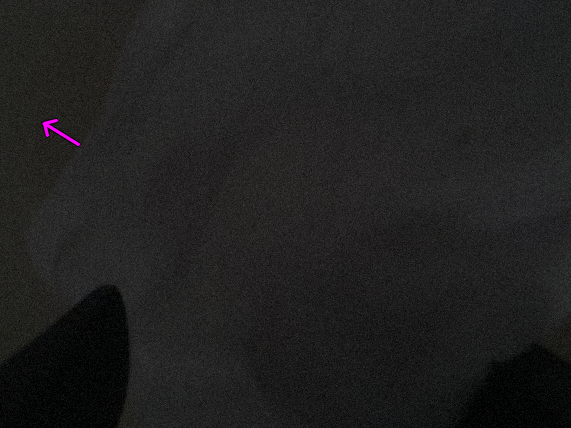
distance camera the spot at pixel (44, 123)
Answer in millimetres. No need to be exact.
390
